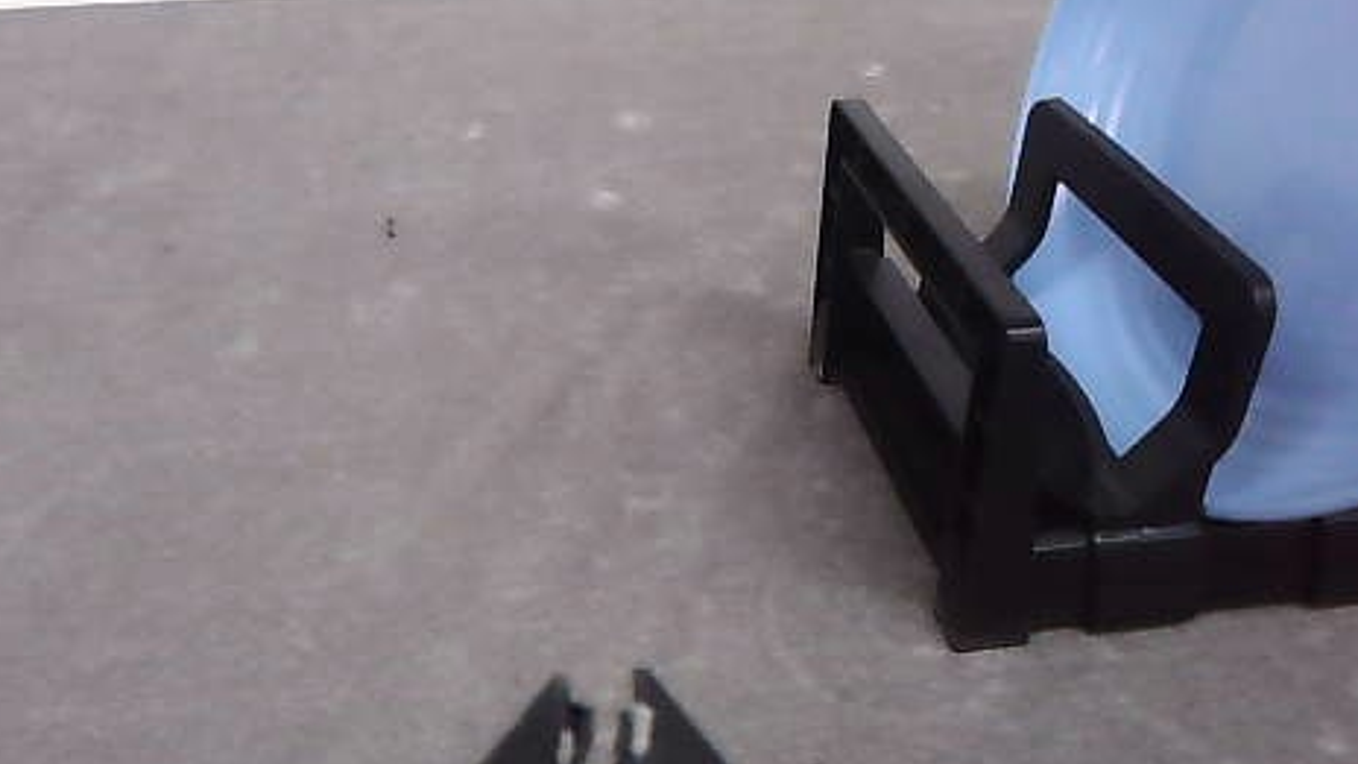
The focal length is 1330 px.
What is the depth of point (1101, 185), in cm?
31.3
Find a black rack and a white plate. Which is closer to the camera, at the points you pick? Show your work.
Black rack: at (1052, 531), depth ≈ 28.4 cm
White plate: at (1274, 19), depth ≈ 32.8 cm
Comparison: 28.4 < 32.8
Closer to the camera: black rack
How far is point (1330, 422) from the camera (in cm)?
28.4
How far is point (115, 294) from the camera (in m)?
0.433
